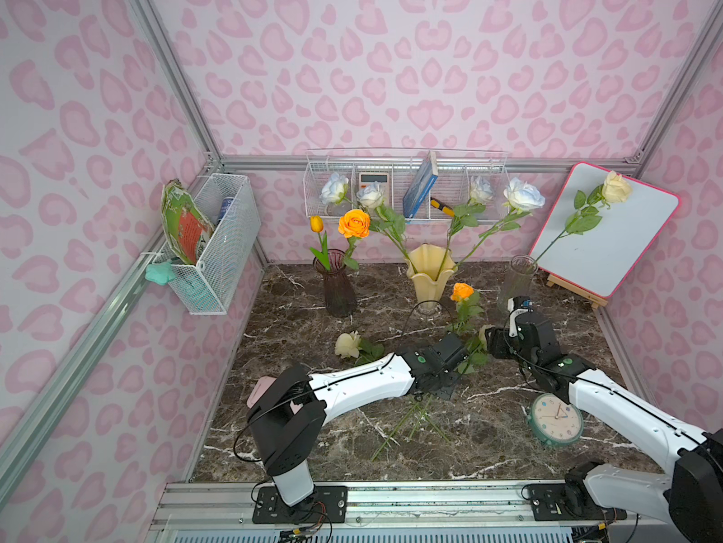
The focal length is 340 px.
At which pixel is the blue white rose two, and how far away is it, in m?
(480, 190), 0.838 m
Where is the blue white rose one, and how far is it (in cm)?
(334, 191), 80.5 cm
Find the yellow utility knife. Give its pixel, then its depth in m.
(445, 209), 0.991 m
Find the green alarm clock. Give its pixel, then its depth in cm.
(554, 426), 82.8 cm
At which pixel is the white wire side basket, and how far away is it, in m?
(208, 287), 0.745 m
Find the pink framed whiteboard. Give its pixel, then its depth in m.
(612, 259), 0.967 m
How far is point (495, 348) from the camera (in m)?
0.763
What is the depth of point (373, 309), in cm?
110.6
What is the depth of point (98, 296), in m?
0.622
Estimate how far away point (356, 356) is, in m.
0.953
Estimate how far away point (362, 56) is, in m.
0.791
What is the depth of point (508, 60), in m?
0.799
